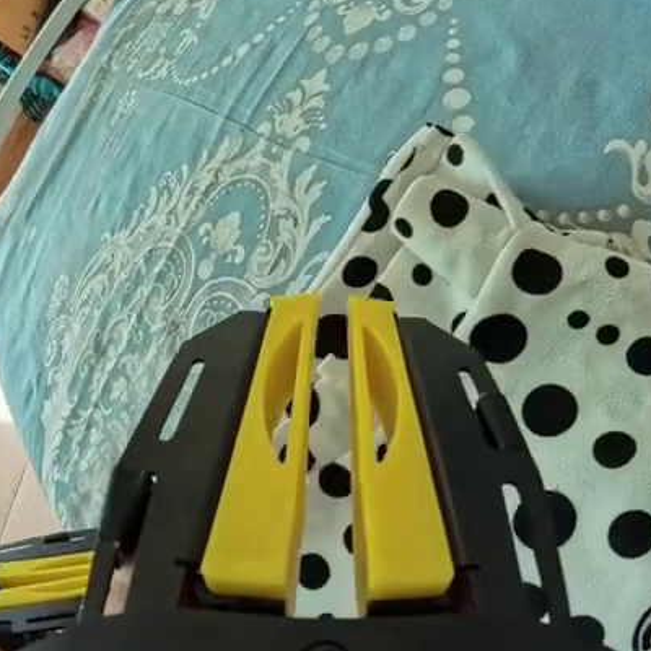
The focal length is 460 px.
The picture puts point (2,329) at a depth of 744 millimetres.
The distance from the camera to point (48,456) is 563 millimetres.
Checking point (331,166) against point (142,373), the one with less depth is point (331,166).
The camera sees point (88,362) at a depth of 560 millimetres.
The z-distance from the camera to point (632,163) is 279 millimetres.
Measured from the camera, point (316,158) is 437 millimetres away.
From point (331,166) to point (632,163) it is 267 millimetres.
The actual distance between point (48,456) and point (142,373) is close to 236 millimetres.
